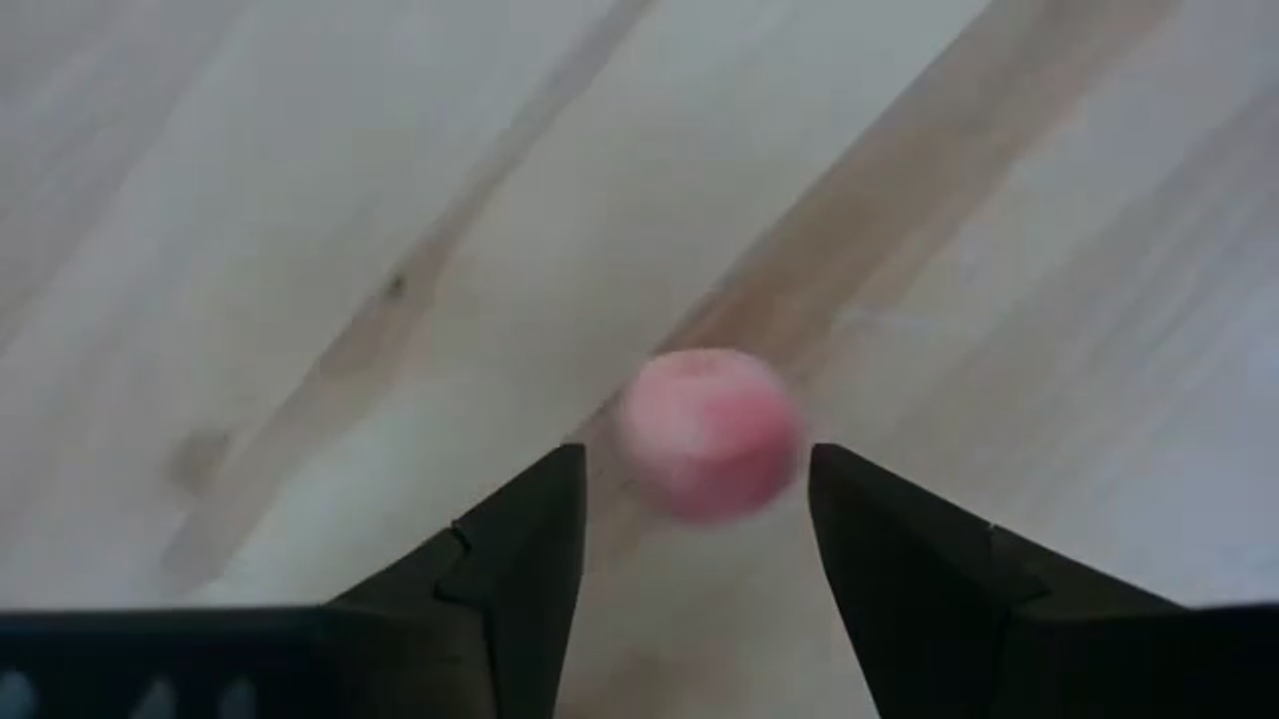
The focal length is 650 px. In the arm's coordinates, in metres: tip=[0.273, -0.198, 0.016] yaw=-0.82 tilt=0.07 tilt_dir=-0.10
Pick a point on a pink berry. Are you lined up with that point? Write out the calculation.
Pink berry: at (704, 428)
Spot straight below the gripper: (694, 445)
Gap right in the picture ≈ 0.002 m
Gap up in the picture ≈ 0.004 m
Picture right, in the arm's axes = (cos(yaw), sin(yaw)) = (cos(-0.82), sin(-0.82)) = (0.682, -0.731)
Picture up, in the arm's axes = (-sin(yaw), cos(yaw)) = (0.731, 0.682)
Move = gap right · picture right + gap up · picture up = 0.002 · (0.682, -0.731) + 0.004 · (0.731, 0.682) = (0.004, 0.001) m
Target = tip + move = (0.273, -0.198) + (0.004, 0.001) = (0.277, -0.197) m
Length of the move = √(0.004² + 0.001²) = 0.004 m
Lined up (within 0.02 m)? 0.004 < 0.02, so yes
